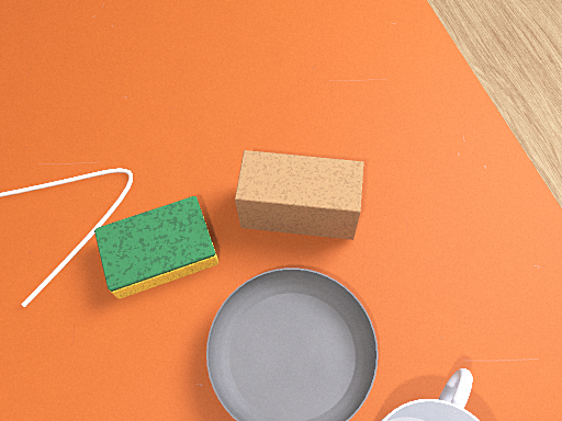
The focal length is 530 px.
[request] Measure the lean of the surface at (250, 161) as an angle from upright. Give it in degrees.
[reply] 90
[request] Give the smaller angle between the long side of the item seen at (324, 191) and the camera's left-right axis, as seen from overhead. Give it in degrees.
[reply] 7
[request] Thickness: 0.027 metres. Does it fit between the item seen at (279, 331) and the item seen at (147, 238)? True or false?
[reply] True
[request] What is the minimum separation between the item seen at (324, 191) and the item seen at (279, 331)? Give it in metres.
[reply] 0.047
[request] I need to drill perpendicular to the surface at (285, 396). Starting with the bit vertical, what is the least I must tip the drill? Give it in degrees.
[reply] 0
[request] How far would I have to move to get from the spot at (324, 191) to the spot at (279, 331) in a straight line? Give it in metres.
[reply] 0.137
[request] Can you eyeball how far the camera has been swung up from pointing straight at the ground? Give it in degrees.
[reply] 26
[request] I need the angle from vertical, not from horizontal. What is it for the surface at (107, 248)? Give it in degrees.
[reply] 90
